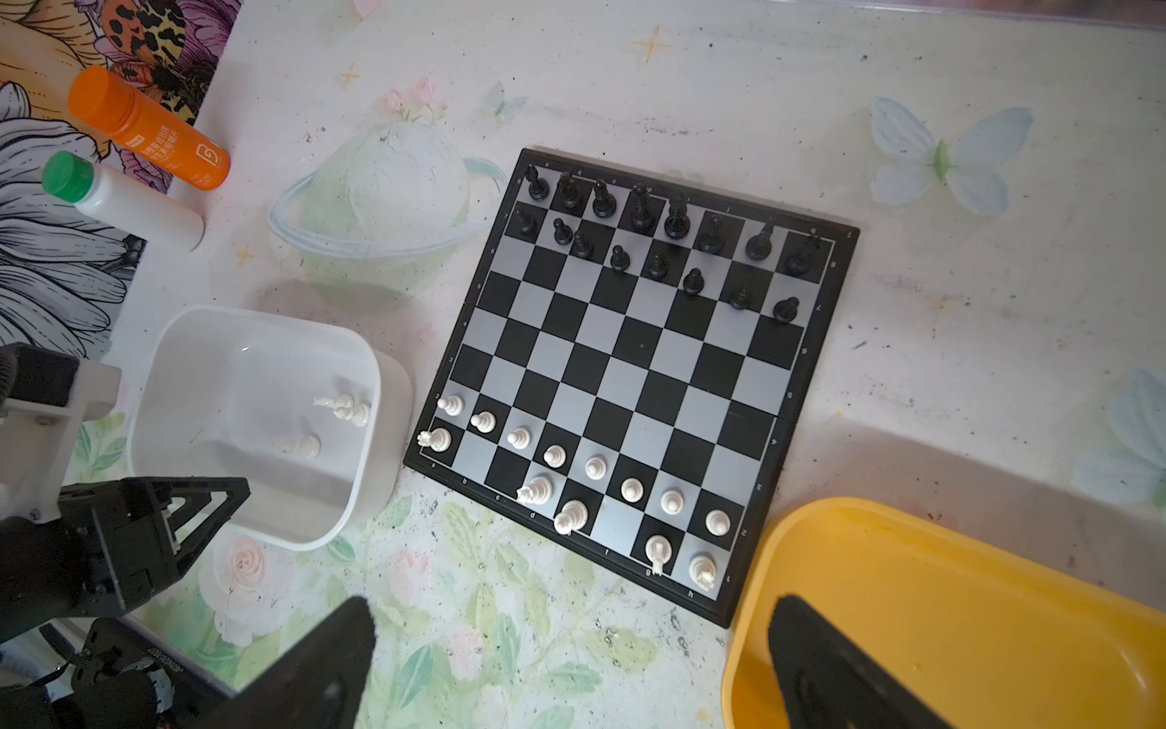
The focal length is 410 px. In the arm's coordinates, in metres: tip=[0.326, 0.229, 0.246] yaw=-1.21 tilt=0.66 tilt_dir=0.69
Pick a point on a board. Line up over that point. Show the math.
Board: at (636, 372)
Where the gripper would land: (639, 502)
Gap right in the image ≈ 0.000 m
Gap up in the image ≈ 0.092 m
Image right, in the arm's axes = (cos(yaw), sin(yaw)) = (cos(-1.21), sin(-1.21)) = (0.353, -0.936)
Image up, in the arm's axes = (-sin(yaw), cos(yaw)) = (0.936, 0.353)
Move = gap right · image right + gap up · image up = 0.000 · (0.353, -0.936) + 0.092 · (0.936, 0.353) = (0.086, 0.032) m
Goal = tip + move = (0.326, 0.229) + (0.086, 0.032) = (0.412, 0.261) m
Distance to move = √(0.086² + 0.032²) = 0.092 m
Lined up before moving (within 0.02 m)? 0.092 ≥ 0.02, so no
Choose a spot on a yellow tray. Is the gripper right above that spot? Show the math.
Yellow tray: at (946, 600)
Where the gripper would land: (639, 502)
Gap right in the image ≈ 0.198 m
Gap up in the image ≈ -0.054 m
Image right, in the arm's axes = (cos(yaw), sin(yaw)) = (cos(-1.21), sin(-1.21)) = (0.353, -0.936)
Image up, in the arm's axes = (-sin(yaw), cos(yaw)) = (0.936, 0.353)
Move = gap right · image right + gap up · image up = 0.198 · (0.353, -0.936) + (-0.054) · (0.936, 0.353) = (0.019, -0.204) m
Goal = tip + move = (0.326, 0.229) + (0.019, -0.204) = (0.345, 0.025) m
Distance to move = √(0.019² + (-0.204)²) = 0.205 m
Lined up (within 0.02 m)? 0.205 ≥ 0.02, so no
